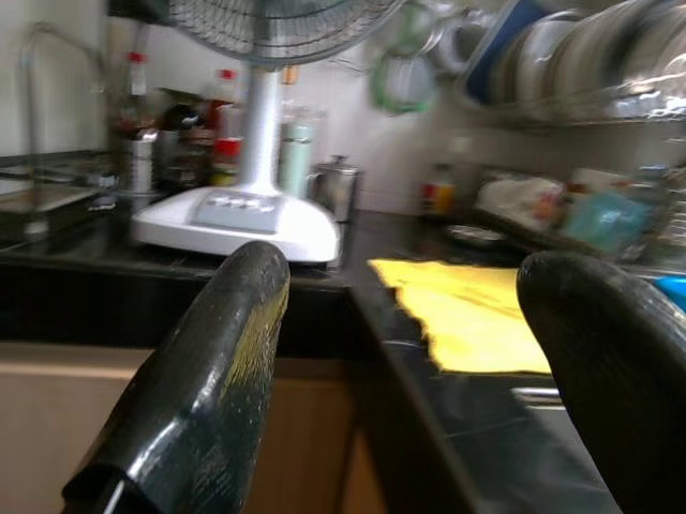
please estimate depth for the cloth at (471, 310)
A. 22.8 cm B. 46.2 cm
B
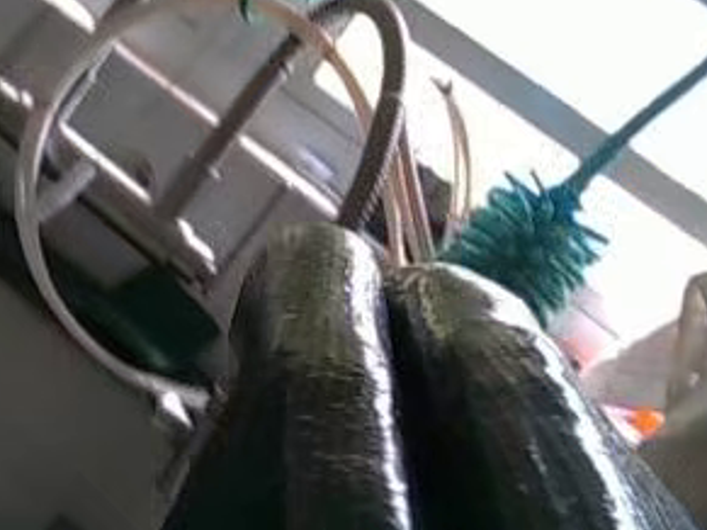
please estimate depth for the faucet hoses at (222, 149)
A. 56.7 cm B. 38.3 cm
A
